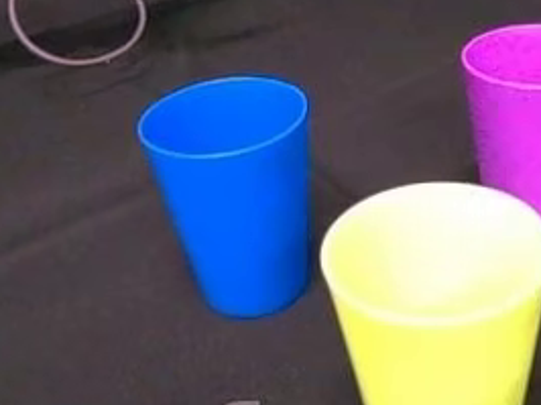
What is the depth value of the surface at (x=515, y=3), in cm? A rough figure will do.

58 cm, roughly.

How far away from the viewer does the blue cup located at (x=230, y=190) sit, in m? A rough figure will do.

0.28 m, roughly.

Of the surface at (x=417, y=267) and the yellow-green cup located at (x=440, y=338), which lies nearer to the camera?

The yellow-green cup located at (x=440, y=338).

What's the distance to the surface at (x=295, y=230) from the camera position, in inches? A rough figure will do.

12 in.

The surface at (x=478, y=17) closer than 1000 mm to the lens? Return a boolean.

True

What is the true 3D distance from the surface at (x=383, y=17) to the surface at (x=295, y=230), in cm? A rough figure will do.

Best guess: 32 cm.

